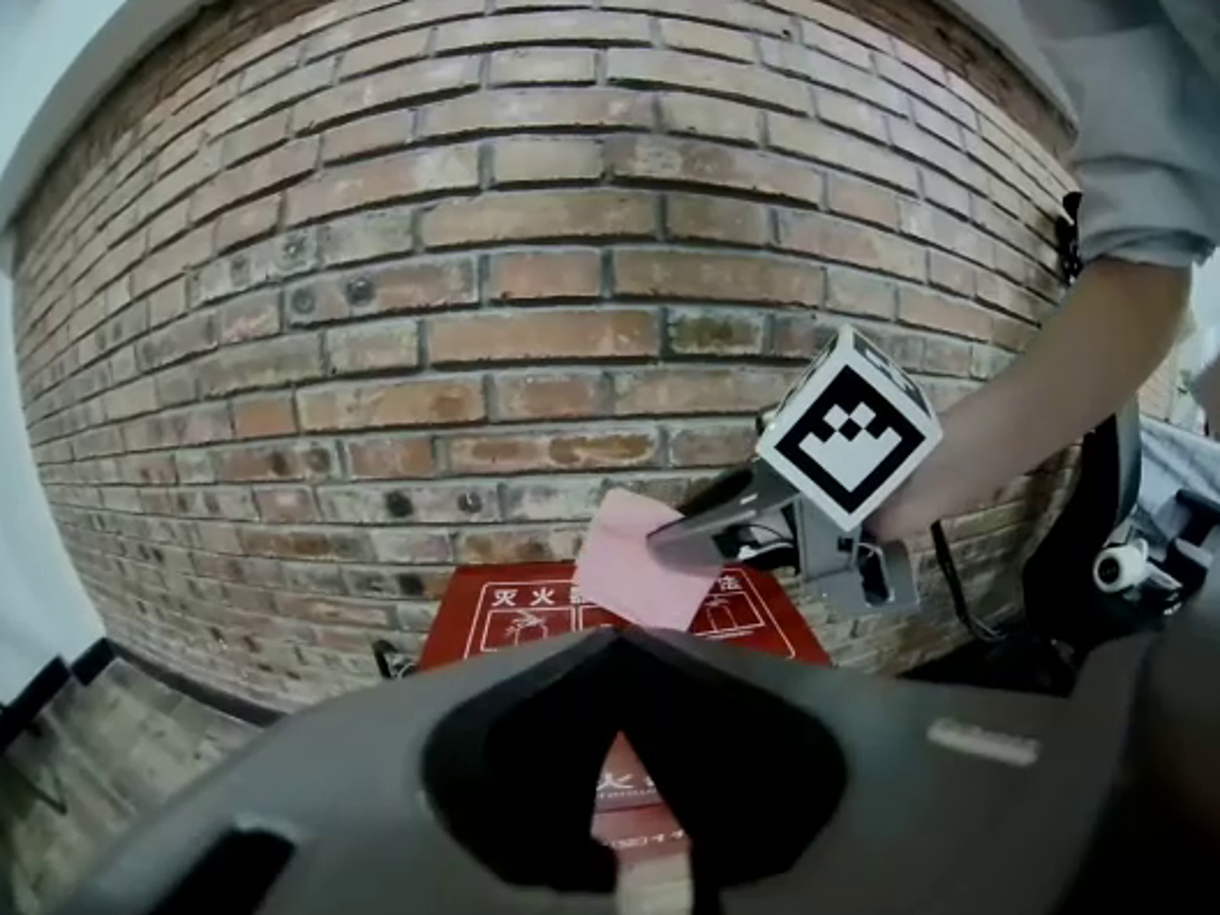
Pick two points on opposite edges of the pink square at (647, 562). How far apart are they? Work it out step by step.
Actual size ≈ 10.3 cm
Edge pixels: (588, 534), (707, 591)
Apparent size = √((707 − 588)² + (591 − 534)²) = 132 px
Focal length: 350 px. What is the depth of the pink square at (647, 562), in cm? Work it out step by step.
Distance = focal length × actual size ÷ apparent size = 350 × 10.3 ÷ 132 = 27.3 cm
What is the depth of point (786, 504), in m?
0.173
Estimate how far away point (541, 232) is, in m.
0.298
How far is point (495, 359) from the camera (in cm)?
33.6
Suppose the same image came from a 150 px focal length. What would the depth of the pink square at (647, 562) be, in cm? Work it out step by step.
Distance = focal length × actual size ÷ apparent size = 150 × 10.3 ÷ 132 = 11.7 cm
